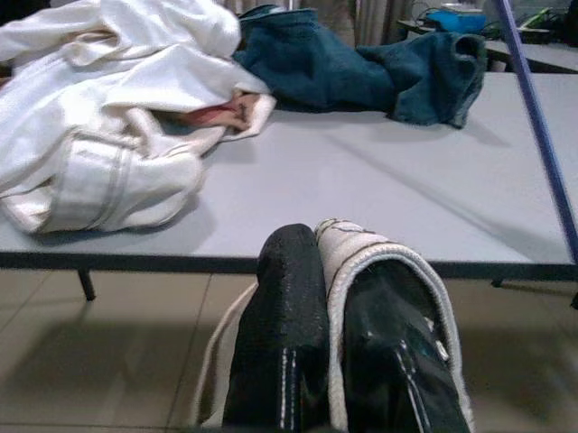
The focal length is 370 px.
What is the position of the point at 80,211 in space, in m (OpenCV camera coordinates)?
(-0.128, -0.004, 0.225)

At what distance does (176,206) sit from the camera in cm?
25.5

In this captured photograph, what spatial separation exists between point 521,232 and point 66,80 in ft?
1.276

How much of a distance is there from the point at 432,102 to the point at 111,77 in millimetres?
366

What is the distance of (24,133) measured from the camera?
0.907 feet

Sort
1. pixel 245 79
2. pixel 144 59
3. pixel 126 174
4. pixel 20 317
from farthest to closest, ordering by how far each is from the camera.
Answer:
pixel 20 317, pixel 245 79, pixel 144 59, pixel 126 174

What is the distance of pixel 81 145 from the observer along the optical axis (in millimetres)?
219

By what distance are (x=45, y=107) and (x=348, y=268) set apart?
1.029 ft

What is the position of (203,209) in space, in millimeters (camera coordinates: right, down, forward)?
(-68, -6, 289)

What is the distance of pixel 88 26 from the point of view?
0.342 meters

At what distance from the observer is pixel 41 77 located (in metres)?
0.310

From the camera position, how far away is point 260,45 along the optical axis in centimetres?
47.6

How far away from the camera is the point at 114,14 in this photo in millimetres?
337

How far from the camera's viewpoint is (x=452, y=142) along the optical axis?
0.421 metres

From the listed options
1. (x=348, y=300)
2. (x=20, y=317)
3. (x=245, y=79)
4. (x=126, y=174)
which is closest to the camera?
(x=348, y=300)

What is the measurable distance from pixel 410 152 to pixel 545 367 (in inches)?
34.18

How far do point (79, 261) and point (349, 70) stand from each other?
15.15 inches

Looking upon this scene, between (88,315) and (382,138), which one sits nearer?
(382,138)

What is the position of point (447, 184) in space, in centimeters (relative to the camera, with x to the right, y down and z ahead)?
(14.6, -3.1, 33.9)

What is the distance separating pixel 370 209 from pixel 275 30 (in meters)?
0.293

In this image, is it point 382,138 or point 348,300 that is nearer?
point 348,300

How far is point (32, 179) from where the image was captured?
27.4cm

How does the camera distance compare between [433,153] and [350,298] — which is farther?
[433,153]
